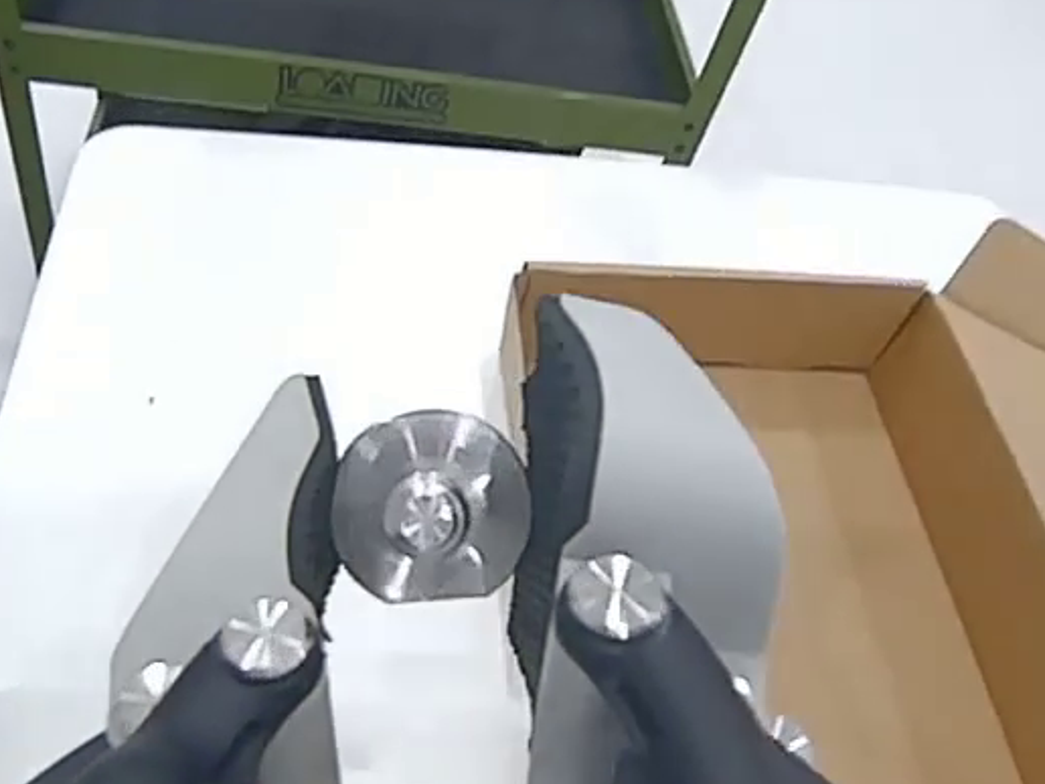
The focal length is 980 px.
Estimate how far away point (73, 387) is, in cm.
46.5
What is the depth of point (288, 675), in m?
0.09
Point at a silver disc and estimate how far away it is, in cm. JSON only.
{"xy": [432, 525], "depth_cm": 11.1}
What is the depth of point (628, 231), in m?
0.58
